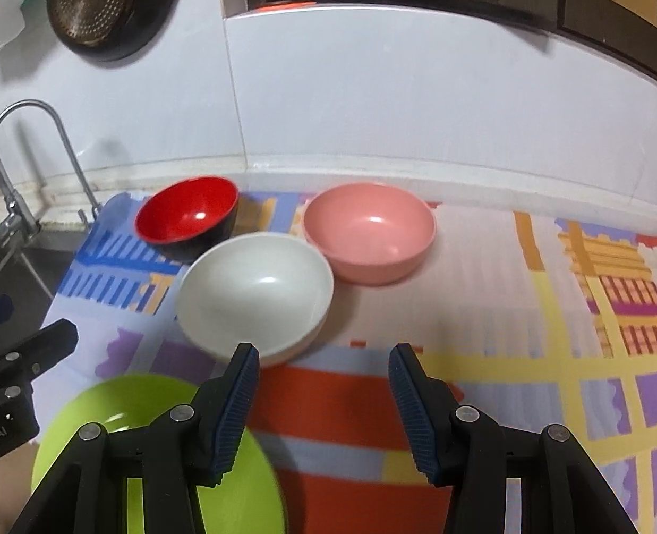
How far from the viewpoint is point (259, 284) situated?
30.0 centimetres

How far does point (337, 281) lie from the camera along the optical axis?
0.323 metres

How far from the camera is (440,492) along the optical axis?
0.586 ft

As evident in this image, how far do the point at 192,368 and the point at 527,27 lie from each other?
48.6 centimetres

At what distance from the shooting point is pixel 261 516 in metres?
0.157

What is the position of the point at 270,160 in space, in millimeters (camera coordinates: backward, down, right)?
(-408, -139, -75)

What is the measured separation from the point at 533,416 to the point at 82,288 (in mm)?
505

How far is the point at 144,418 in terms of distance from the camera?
0.209m

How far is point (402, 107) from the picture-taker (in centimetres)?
33.4

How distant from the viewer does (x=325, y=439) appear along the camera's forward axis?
0.708 ft

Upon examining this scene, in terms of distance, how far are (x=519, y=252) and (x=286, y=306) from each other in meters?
0.272

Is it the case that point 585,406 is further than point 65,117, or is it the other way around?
point 65,117

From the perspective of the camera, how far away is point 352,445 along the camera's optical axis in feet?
0.694

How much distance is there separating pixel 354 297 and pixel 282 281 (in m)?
0.069

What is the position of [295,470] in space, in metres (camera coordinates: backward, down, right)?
(-0.199, 0.144, -0.023)

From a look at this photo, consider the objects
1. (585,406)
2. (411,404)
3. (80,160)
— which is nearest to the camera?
(411,404)

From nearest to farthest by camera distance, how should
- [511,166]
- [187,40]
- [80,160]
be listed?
[187,40] < [511,166] < [80,160]

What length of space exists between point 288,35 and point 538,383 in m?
0.423

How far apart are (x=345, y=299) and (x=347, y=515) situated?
19.1cm

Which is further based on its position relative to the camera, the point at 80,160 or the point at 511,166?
the point at 80,160

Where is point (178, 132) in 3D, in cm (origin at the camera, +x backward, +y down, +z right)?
(-39.0, -18.5, -20.6)

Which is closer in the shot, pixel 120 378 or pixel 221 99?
pixel 120 378

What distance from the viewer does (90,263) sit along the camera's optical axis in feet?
1.189
